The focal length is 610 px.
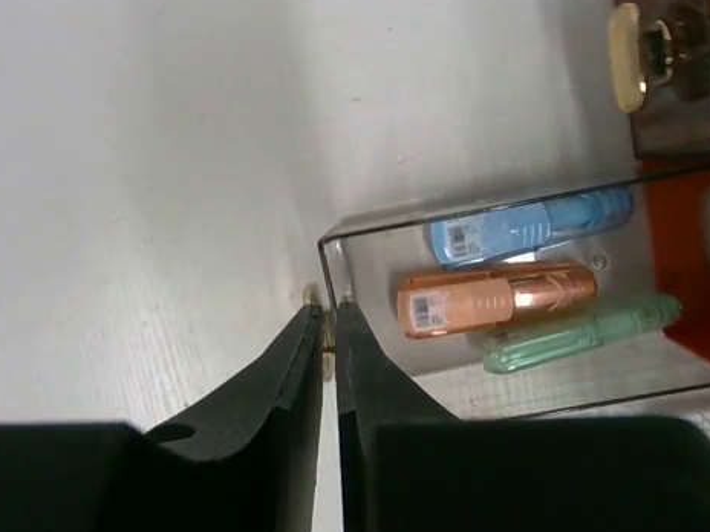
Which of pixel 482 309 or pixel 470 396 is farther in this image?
pixel 470 396

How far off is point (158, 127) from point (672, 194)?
8.93 inches

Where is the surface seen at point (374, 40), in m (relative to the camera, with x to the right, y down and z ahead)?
(0.008, -0.098, 0.258)

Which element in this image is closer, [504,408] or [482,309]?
[482,309]

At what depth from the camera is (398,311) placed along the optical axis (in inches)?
10.24

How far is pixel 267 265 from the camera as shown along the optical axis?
275 mm

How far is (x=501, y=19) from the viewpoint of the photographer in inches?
10.03

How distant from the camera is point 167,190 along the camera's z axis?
0.271m

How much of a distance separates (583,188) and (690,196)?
0.046 m

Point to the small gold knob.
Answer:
(314,298)

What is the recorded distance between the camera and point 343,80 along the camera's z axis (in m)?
0.261

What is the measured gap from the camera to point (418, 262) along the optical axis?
273 millimetres

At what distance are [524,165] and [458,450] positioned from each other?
242 mm

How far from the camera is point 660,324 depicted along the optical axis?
0.263 metres

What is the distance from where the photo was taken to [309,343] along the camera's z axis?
0.129 metres

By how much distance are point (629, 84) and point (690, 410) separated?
15.6 centimetres

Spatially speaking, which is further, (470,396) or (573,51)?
(470,396)

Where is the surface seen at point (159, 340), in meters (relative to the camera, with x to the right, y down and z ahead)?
(-0.091, 0.034, 0.282)
